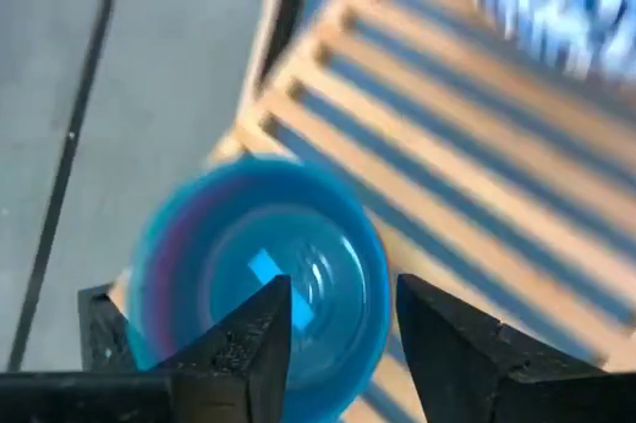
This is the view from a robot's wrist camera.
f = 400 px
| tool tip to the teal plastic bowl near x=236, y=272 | 10.7 centimeters |
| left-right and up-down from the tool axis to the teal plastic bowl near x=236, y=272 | left 4.7 centimeters and down 3.8 centimeters |
